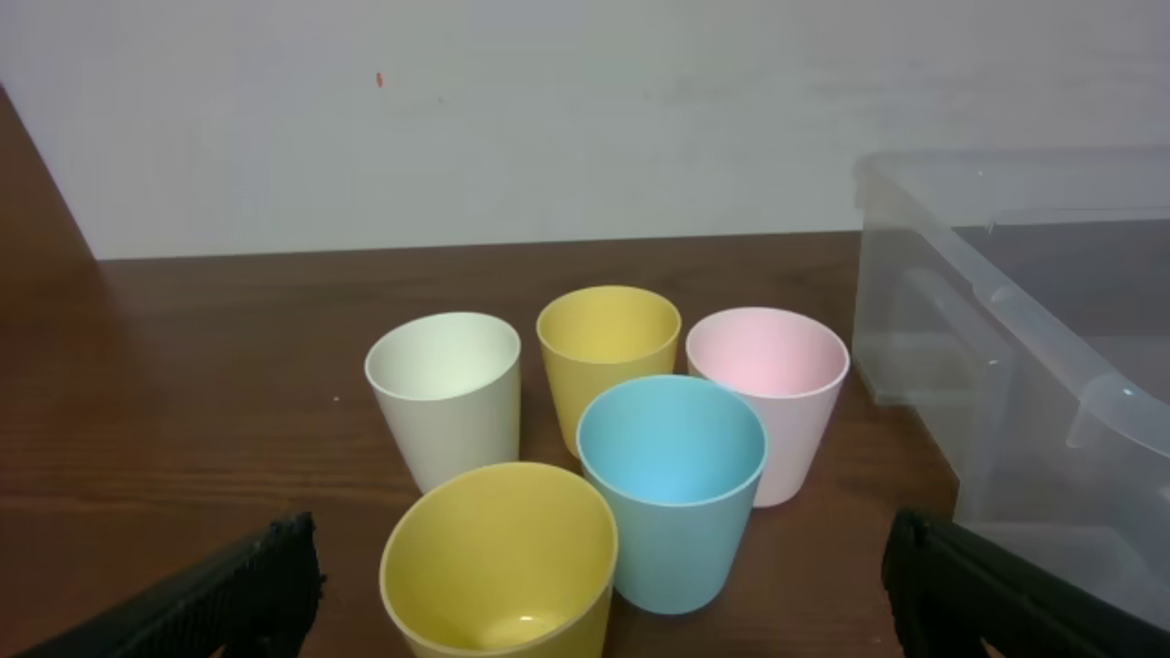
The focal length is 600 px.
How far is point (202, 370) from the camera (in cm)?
43.2
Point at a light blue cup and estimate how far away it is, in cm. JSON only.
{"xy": [671, 485], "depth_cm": 28.9}
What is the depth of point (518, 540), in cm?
23.1
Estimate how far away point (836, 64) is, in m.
0.51
